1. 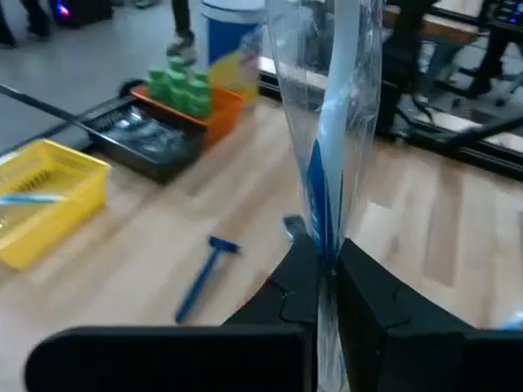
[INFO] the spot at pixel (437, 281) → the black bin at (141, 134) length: 455 millimetres
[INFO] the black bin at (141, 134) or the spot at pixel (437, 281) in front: the spot at pixel (437, 281)
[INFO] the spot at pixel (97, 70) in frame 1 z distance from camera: 2682 millimetres
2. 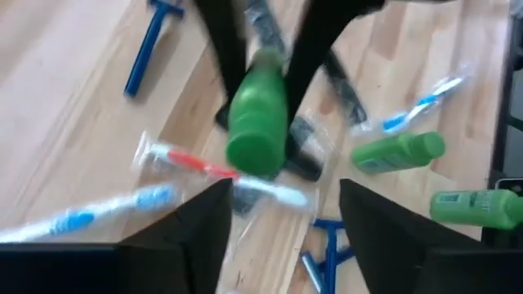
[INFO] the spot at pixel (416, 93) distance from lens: 351 millimetres
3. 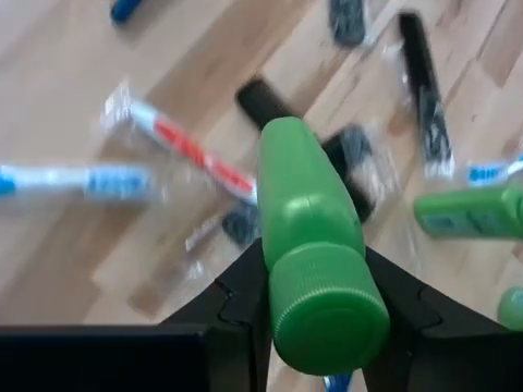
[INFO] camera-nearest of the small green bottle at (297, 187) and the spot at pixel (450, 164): the small green bottle at (297, 187)
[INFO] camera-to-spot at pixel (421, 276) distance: 269 millimetres
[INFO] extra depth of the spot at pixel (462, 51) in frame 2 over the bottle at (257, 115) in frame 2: 286 millimetres
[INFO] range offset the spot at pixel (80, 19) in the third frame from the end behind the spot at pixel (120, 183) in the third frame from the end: 2741 millimetres
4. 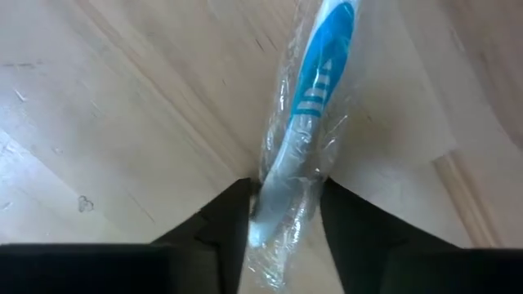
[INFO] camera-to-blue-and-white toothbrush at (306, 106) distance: 78 millimetres
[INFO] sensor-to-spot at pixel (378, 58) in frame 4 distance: 79 millimetres
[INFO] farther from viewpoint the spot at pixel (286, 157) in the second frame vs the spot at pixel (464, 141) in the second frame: the spot at pixel (464, 141) in the second frame
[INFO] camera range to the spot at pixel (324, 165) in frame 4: 89 millimetres
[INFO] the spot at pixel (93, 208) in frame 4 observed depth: 95 millimetres
